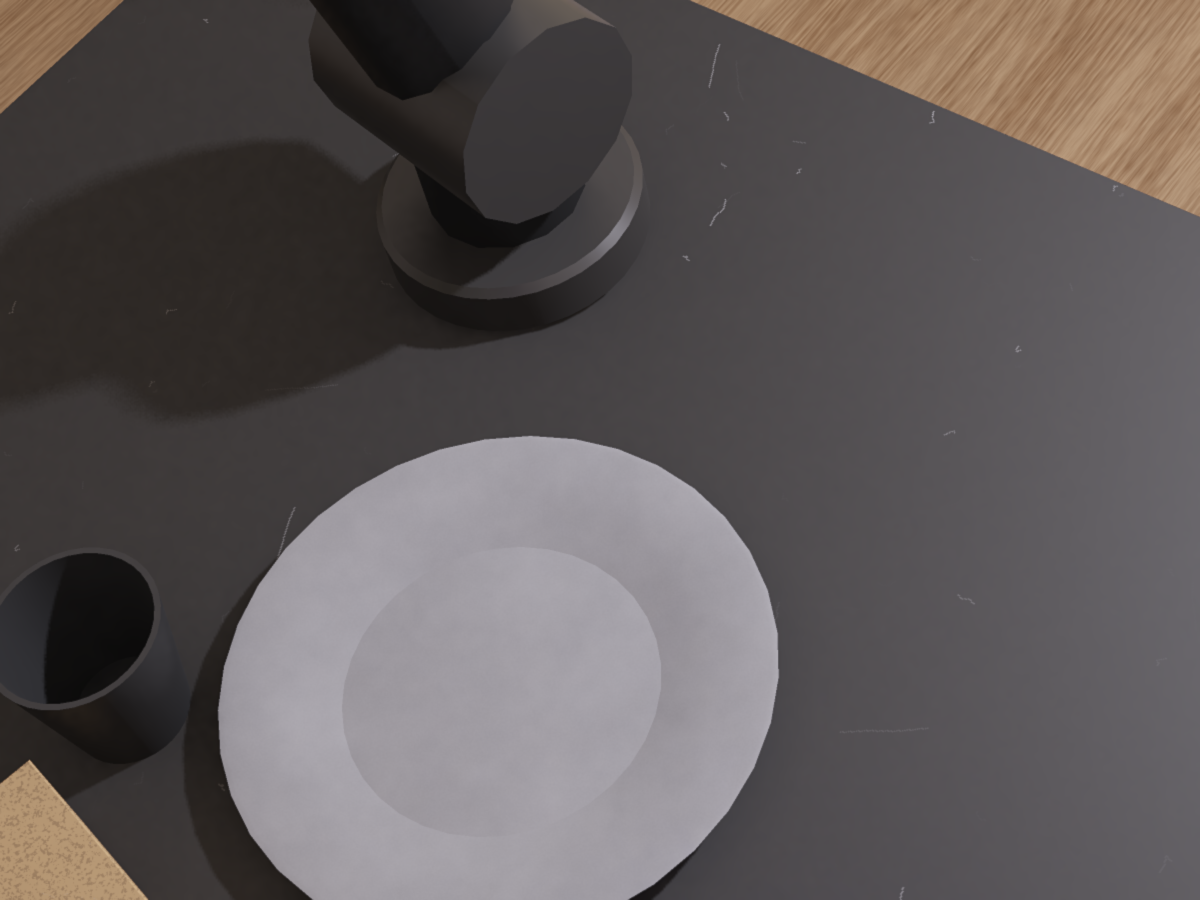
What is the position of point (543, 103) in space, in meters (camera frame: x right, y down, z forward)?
(-0.027, -0.165, 1.028)

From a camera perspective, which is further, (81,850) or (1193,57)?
(1193,57)

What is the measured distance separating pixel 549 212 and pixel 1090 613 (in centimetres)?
34.1

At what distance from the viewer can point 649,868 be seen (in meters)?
0.93

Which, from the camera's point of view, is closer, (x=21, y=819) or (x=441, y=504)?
(x=21, y=819)

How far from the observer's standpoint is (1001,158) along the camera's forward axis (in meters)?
1.14

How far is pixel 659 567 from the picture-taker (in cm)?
102.4

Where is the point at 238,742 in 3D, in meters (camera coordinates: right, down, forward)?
(-0.167, 0.135, 1.001)

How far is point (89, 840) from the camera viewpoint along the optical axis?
93.2 cm

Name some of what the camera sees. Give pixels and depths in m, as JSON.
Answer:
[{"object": "plate", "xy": [499, 680], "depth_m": 1.011}]

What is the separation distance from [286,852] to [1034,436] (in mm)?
403

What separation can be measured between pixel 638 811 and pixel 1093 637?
0.722 feet

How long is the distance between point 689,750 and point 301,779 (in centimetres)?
17.9

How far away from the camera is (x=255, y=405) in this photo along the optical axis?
3.718 ft

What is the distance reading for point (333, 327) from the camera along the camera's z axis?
115.4 centimetres

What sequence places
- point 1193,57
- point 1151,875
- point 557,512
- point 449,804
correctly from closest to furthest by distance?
point 1151,875 < point 449,804 < point 557,512 < point 1193,57

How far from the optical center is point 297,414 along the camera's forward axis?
1125 mm

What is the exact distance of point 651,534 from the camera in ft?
3.39
